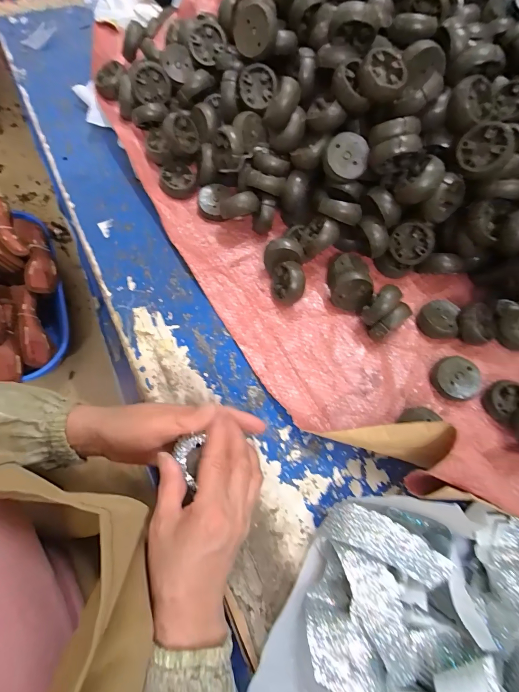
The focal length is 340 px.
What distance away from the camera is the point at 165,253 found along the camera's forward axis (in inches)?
17.99

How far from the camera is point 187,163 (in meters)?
0.494

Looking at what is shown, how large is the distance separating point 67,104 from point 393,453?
69.6 centimetres

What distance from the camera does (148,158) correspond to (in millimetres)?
487

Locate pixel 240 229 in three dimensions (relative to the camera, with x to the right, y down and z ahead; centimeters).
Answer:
(-2.7, -16.3, 48.1)

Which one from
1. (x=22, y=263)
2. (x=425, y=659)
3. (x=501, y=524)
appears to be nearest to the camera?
(x=425, y=659)

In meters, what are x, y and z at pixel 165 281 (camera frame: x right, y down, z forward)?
(-0.121, -0.082, 0.441)

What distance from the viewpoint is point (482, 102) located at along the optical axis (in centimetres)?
36.2

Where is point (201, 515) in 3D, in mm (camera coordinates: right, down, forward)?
(-41, 120, 243)

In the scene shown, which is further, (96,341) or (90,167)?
(96,341)

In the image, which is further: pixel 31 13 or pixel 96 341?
pixel 96 341

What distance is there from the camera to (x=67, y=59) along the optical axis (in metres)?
0.598

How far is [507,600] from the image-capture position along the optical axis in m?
0.289

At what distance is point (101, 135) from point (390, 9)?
427 millimetres

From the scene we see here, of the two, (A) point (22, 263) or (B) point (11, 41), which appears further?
(A) point (22, 263)

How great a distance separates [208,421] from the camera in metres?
0.280

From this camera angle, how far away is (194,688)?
22.2 cm

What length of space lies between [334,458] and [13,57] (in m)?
0.823

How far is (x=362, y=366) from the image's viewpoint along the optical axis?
409mm

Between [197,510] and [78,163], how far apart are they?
1.689ft

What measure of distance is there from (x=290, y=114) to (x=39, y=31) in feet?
1.783

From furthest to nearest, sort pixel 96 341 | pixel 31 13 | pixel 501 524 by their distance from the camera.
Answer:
pixel 96 341 > pixel 31 13 > pixel 501 524

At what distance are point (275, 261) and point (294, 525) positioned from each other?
29.5 centimetres
